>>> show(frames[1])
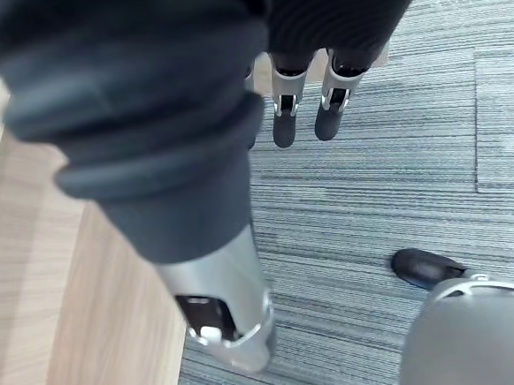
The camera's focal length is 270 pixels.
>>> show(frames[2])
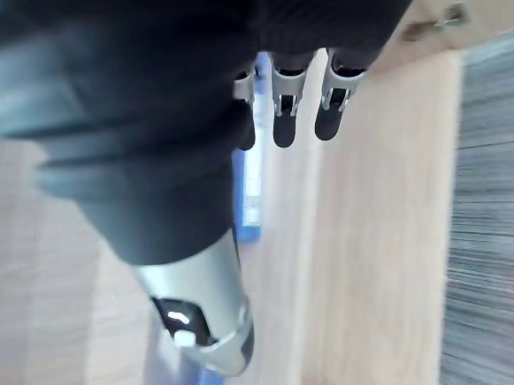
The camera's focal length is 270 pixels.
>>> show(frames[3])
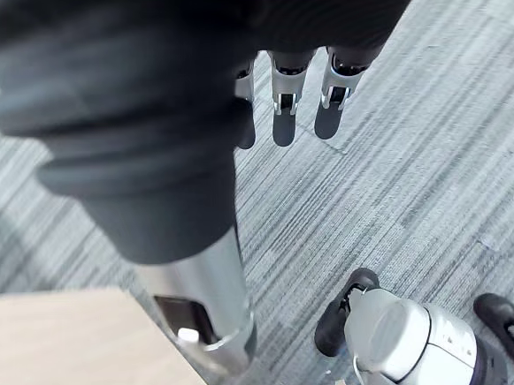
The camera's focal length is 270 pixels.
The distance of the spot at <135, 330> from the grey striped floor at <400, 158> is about 26 inches.
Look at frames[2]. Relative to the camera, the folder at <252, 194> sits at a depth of 14 inches.
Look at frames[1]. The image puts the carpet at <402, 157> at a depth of 23 inches.
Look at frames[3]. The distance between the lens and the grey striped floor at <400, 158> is 23 inches.
